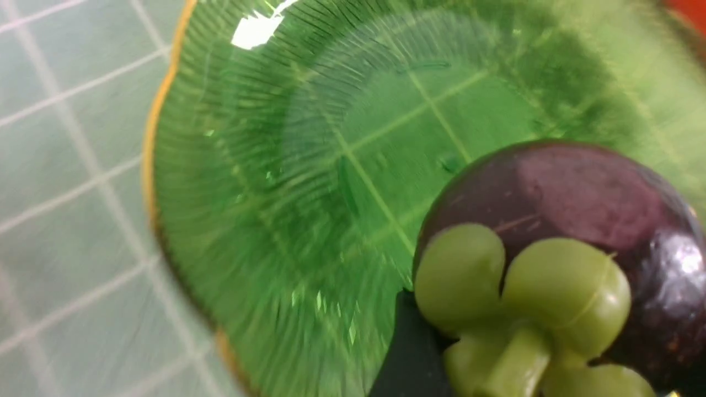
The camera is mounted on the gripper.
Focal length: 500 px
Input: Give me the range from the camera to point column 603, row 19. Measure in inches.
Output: 9.5
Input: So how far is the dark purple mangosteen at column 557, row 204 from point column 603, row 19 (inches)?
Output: 7.5
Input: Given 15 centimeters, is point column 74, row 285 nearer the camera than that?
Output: No
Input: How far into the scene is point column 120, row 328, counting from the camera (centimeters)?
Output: 19.6
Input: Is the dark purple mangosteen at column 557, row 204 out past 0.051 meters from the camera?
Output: Yes
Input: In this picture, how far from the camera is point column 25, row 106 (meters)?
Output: 0.216
